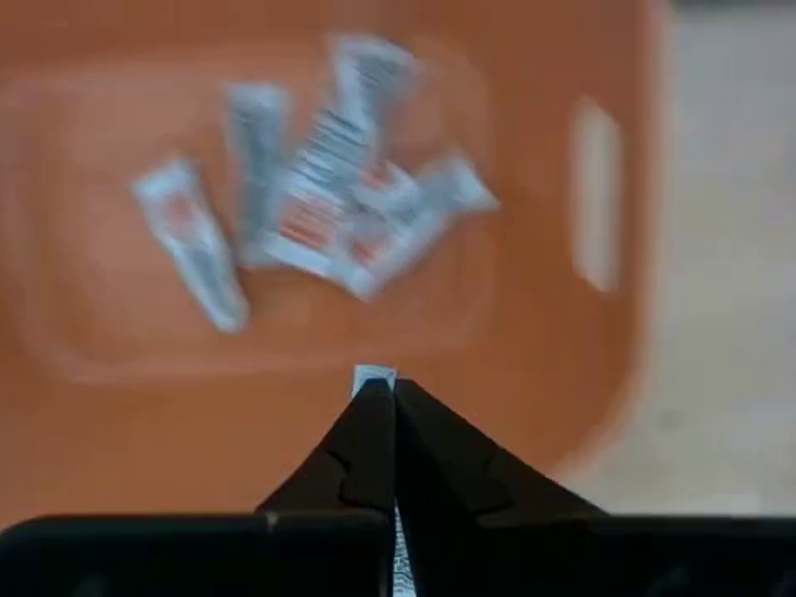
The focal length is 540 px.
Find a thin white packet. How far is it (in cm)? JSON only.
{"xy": [169, 196], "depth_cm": 18.7}
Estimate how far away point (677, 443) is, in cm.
23.0
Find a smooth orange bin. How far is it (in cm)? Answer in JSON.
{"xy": [55, 395], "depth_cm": 19.0}
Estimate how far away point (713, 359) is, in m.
0.22
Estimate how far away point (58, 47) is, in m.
0.17
